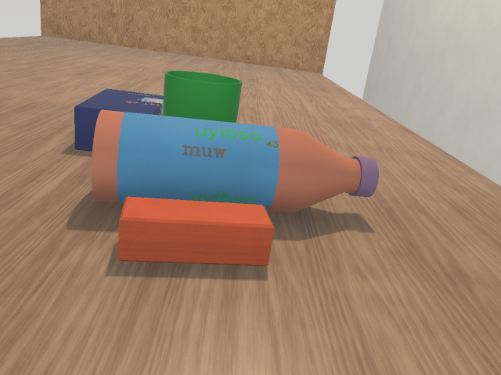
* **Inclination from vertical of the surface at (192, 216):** 89°
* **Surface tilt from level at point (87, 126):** 90°
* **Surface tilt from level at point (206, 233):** 90°
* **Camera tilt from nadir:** 70°
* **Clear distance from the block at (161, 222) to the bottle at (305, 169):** 1.0 in
